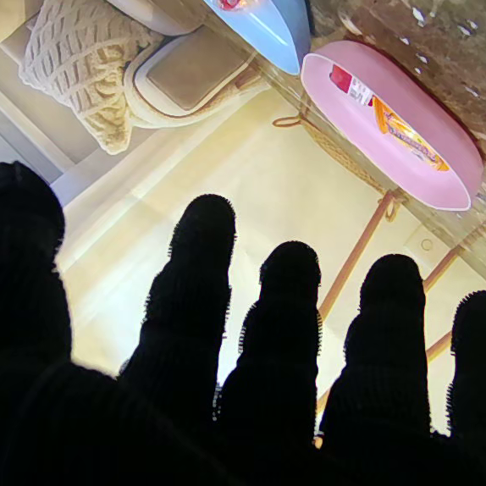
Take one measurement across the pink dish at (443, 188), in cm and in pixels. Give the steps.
Physical span ≈ 11.8 cm
Edge pixels: (317, 50), (473, 196)
Span in pixels = sqrt((473 - 317)^2 + (196 - 50)^2) = 214 px
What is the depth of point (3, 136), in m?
0.58
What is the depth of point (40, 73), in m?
0.60
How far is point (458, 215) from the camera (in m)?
0.40
